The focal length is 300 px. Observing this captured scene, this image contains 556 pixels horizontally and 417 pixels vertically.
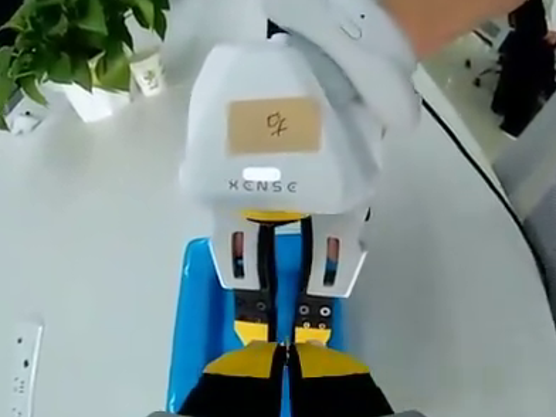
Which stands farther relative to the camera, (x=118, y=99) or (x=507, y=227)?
(x=118, y=99)

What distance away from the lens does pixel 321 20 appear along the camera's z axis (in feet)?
0.23

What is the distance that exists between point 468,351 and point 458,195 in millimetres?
181

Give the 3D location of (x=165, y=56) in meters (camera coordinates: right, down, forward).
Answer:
(-0.278, -0.374, 0.632)

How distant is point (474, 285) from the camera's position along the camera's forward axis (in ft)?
0.80

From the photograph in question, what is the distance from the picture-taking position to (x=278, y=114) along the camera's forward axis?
3.11 inches

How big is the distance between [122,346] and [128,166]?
0.837ft

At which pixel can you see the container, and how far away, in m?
(196, 294), 0.238 m

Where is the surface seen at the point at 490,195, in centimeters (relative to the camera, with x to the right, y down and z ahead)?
(26.1, -1.7, 30.3)

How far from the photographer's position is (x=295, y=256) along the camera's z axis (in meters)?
0.25

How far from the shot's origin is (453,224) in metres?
0.29

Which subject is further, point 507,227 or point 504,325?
point 507,227

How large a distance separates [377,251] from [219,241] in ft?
0.58

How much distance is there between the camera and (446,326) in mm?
225

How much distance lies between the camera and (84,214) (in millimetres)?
346

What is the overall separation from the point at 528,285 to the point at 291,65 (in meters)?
0.33

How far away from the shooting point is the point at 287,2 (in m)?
0.07

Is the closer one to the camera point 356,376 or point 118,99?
point 356,376
